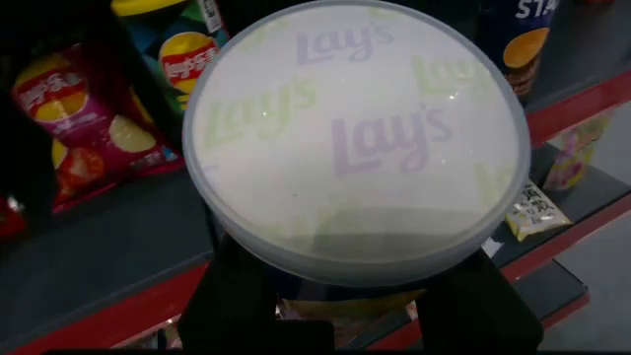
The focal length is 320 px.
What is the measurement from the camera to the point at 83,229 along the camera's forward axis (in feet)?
1.219

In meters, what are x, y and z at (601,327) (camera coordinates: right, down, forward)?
(0.922, 0.463, 1.034)

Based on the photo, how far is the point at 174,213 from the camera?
1.183 feet

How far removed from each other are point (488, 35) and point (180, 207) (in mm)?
386

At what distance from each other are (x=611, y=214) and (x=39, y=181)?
3.732 ft

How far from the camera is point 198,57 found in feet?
0.771

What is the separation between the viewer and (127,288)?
0.959 feet

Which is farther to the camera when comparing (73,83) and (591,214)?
(591,214)

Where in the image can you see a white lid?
[356, 138]

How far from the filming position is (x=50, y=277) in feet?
1.059

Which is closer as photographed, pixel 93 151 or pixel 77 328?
pixel 77 328

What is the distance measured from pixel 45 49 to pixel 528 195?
93.8 centimetres

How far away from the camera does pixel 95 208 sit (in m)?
0.397

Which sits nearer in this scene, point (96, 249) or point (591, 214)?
point (96, 249)

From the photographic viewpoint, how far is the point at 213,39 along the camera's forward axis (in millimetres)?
236

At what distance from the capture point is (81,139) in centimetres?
37.2

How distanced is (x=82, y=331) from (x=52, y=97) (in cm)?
25.9

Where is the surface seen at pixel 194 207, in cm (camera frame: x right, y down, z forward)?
(-13.5, 2.7, 36.1)
